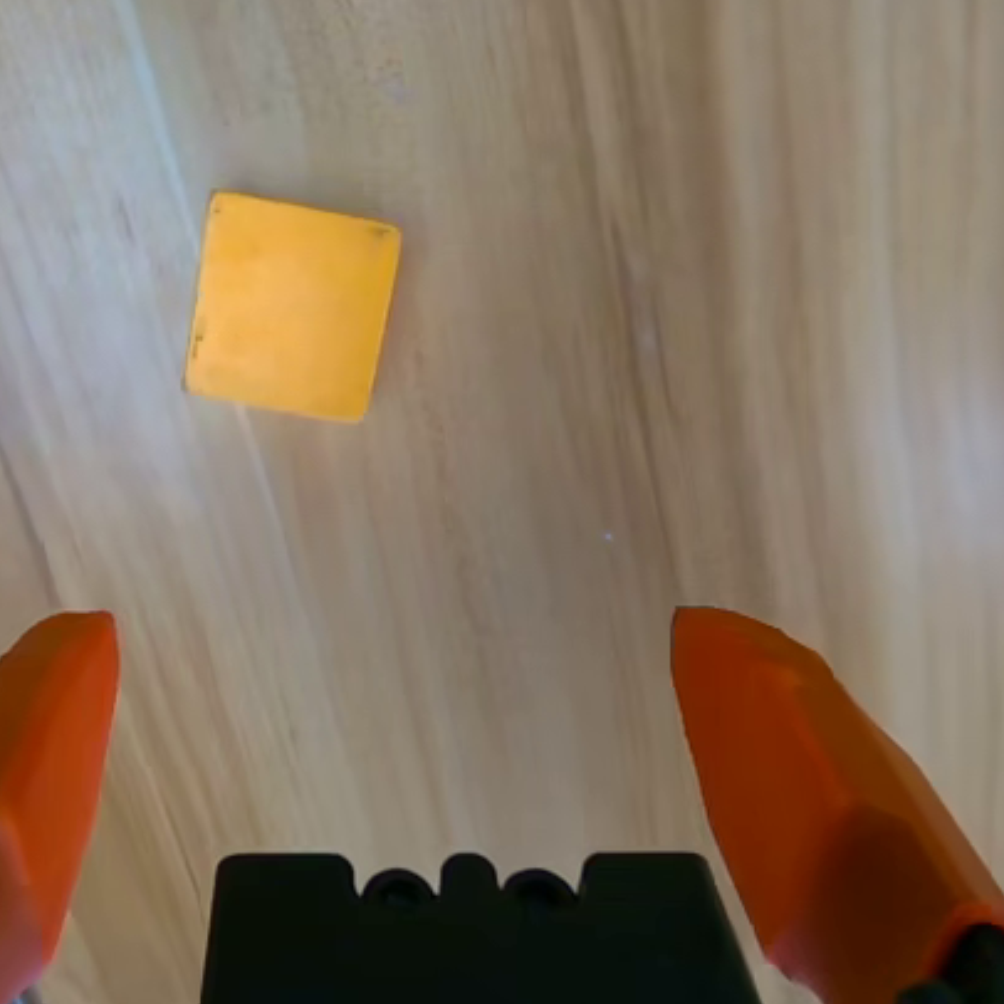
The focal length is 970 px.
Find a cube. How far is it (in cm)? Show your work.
Pixel: (293, 307)
Edge pixels: (271, 409), (308, 207)
Span in the image = sqrt((308 - 271)^2 + (409 - 207)^2) = 205 px
Real span: about 4.0 cm
Distance from the camera = focal length * real span / span in the image = 970 * 4.0 / 205 = 18.9 cm
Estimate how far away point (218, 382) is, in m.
0.198
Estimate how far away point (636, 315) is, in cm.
23.6
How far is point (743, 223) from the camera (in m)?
0.230
